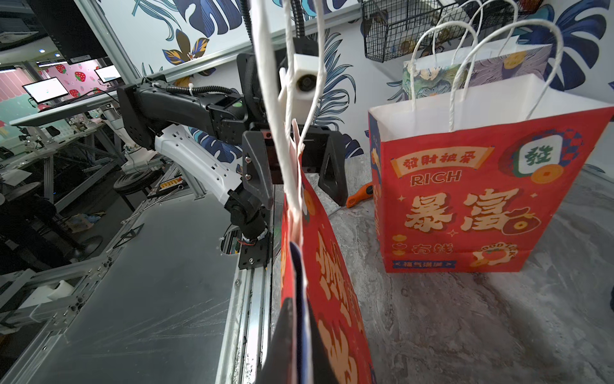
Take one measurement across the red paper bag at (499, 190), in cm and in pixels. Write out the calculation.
True span ~ 26.1 cm
Opposite edges: (467, 93), (524, 261)
Span in pixels = sqrt((524 - 467)**2 + (261 - 93)**2) = 177 px
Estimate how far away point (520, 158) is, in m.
0.246
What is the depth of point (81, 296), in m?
0.569
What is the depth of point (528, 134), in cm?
22.8
